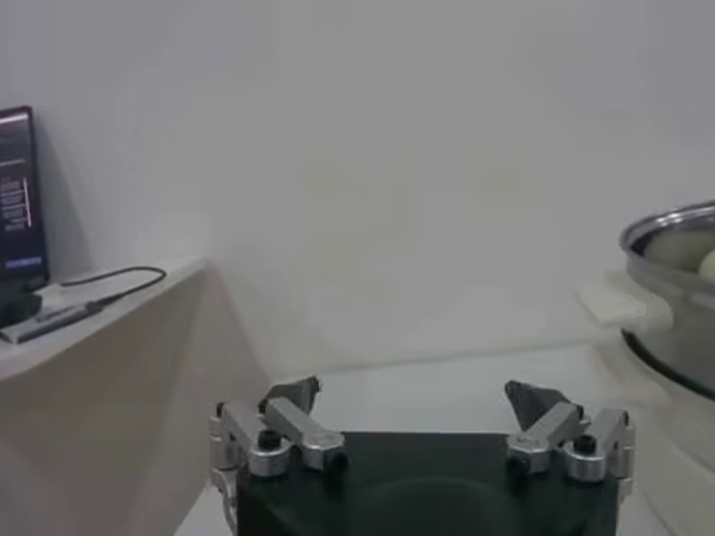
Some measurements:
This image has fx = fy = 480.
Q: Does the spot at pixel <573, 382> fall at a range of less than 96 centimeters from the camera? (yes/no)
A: yes
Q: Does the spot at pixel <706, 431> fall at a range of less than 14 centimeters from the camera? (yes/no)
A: no
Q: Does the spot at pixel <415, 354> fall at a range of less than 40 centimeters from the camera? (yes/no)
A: no
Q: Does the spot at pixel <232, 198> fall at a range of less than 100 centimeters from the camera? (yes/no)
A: yes
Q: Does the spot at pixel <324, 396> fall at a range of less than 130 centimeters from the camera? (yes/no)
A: yes
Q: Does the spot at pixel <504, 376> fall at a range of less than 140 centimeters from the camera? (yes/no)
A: yes
